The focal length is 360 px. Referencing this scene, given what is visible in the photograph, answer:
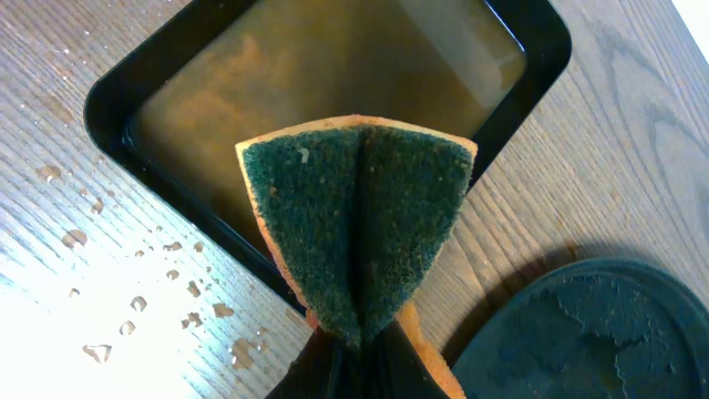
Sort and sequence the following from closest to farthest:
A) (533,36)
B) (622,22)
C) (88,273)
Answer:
1. (88,273)
2. (533,36)
3. (622,22)

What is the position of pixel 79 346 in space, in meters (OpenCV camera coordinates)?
(-0.159, 0.083, 0.202)

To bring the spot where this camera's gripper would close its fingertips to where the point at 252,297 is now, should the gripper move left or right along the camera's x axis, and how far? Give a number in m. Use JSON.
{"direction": "left", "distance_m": 0.068}

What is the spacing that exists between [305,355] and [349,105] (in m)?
0.202

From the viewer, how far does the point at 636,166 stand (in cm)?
33.9

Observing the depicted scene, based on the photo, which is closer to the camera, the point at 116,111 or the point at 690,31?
the point at 116,111

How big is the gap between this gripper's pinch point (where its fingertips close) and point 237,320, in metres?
0.160

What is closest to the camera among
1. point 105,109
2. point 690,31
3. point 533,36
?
point 105,109

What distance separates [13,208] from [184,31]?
133mm

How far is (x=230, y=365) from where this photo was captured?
228 mm

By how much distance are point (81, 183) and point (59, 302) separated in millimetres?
67

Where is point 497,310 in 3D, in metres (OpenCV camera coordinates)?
(0.108, 0.086, 0.278)

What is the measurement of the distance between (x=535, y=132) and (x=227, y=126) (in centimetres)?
24.4

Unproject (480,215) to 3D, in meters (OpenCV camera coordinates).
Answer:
(0.097, 0.012, 0.285)

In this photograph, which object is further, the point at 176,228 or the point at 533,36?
the point at 533,36

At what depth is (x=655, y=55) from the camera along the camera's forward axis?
34.5cm

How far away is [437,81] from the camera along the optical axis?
10.51 inches

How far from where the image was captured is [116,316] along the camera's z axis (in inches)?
8.17

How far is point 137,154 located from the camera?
0.206 meters

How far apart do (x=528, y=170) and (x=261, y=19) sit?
0.235m

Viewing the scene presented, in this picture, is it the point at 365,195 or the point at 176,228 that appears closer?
the point at 365,195

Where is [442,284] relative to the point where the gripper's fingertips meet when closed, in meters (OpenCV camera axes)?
(0.065, 0.031, 0.180)

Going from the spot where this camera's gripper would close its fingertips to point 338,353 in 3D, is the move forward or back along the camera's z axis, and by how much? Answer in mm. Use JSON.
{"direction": "back", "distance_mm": 23}

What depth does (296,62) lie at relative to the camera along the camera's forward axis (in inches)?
9.26

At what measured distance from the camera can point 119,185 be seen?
20.7cm

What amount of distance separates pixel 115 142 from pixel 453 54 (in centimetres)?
23.0

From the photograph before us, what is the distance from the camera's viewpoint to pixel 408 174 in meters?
0.075
